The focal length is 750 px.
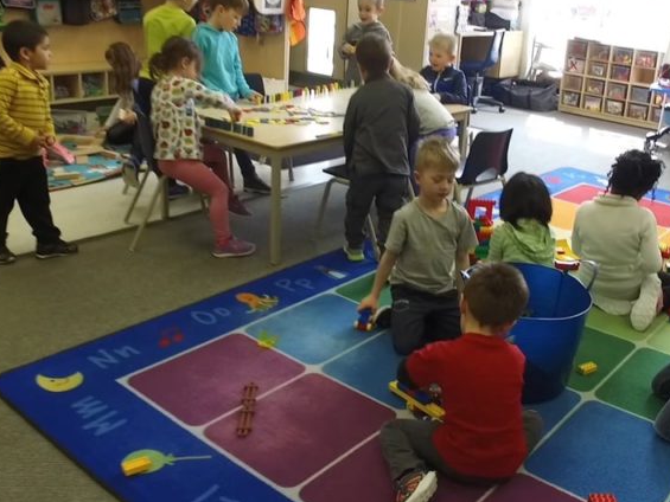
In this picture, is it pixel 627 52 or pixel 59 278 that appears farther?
pixel 627 52

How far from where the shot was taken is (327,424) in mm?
2622

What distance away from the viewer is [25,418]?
266 cm

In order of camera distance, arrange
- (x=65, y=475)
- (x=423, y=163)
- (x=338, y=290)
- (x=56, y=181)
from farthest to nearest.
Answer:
(x=56, y=181)
(x=338, y=290)
(x=423, y=163)
(x=65, y=475)

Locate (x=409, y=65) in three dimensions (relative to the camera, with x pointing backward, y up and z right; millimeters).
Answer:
(-8049, 2024, 819)

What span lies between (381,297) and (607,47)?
607 cm

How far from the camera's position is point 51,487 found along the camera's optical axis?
2353 mm

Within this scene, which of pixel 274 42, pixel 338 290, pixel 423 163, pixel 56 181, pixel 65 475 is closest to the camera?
pixel 65 475

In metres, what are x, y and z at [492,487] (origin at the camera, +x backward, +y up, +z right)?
(-2.32, -0.73, 0.49)

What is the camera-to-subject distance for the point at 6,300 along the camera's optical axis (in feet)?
11.6

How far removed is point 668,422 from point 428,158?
1279 mm

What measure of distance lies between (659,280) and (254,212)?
8.09ft

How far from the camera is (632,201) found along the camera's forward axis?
3.27m

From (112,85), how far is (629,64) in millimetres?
5496

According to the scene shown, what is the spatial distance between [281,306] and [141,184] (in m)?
1.46

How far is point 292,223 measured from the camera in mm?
4595

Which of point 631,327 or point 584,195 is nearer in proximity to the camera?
point 631,327

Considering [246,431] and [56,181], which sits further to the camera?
[56,181]

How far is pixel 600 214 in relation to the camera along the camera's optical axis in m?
3.33

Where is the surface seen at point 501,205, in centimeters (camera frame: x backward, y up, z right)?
(-317, 20, 72)

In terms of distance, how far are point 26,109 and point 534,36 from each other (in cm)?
698

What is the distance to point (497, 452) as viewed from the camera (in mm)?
2213

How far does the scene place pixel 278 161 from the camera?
3.71m
